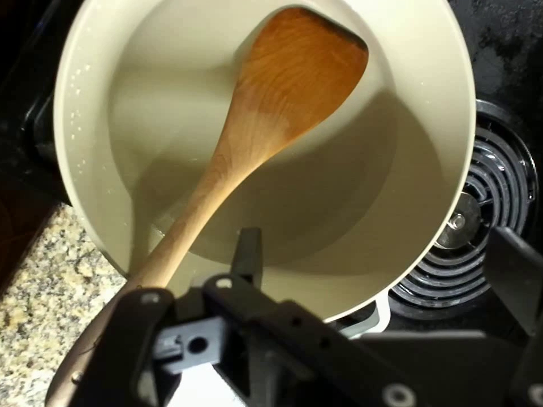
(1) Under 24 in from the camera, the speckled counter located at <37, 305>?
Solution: Yep
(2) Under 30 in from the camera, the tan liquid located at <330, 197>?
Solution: Yep
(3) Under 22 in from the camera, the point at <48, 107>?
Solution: Yep
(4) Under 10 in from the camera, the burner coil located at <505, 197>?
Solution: Nope
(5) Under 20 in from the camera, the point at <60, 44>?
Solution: Yep
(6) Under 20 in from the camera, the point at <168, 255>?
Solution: Yep
